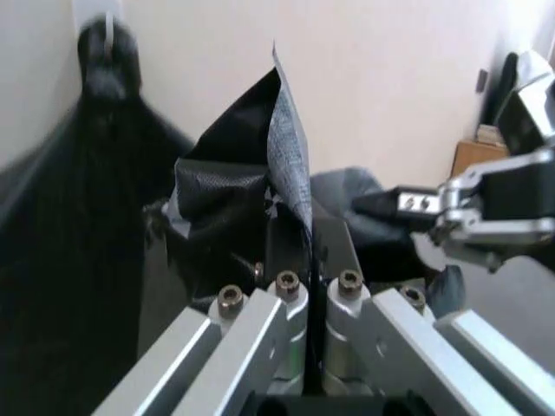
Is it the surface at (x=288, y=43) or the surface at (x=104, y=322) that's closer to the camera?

surface at (x=104, y=322)

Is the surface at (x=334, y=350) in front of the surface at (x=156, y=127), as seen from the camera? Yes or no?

Yes.

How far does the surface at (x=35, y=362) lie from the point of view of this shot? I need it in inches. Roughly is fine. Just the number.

11

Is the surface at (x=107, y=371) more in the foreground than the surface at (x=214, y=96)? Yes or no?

Yes.

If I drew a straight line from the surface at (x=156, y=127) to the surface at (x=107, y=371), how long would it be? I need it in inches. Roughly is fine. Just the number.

10

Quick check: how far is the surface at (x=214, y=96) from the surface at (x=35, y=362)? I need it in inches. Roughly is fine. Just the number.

13

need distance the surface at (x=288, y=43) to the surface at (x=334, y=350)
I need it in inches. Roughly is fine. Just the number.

20

